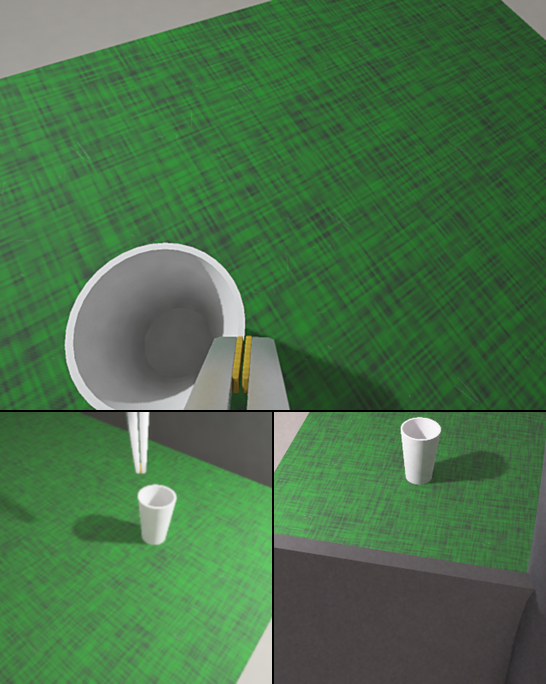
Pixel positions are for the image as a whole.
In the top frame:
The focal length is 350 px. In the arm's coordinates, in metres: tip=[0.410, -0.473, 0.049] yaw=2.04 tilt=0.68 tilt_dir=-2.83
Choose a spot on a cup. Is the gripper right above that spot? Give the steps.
Cup: pixel (149, 326)
Where the gripper would land, going straight down: (233, 350)
Gap right in the image ≈ -0.055 m
Gap up in the image ≈ 0.019 m
Image right, in the arm's axes = (cos(yaw), sin(yaw)) = (cos(2.04), sin(2.04)) = (-0.452, 0.892)
Image up, in the arm's axes = (-sin(yaw), cos(yaw)) = (-0.892, -0.452)
Move = gap right × image right + gap up × image up = -0.055 × (-0.452, 0.892) + 0.019 × (-0.892, -0.452) = (0.008, -0.058) m
Goal = tip + move = (0.410, -0.473) + (0.008, -0.058) = (0.418, -0.531) m
Length of the move = √(0.008² + (-0.058)²) = 0.059 m
Lined up (within 0.02 m)? 0.059 ≥ 0.02, so no
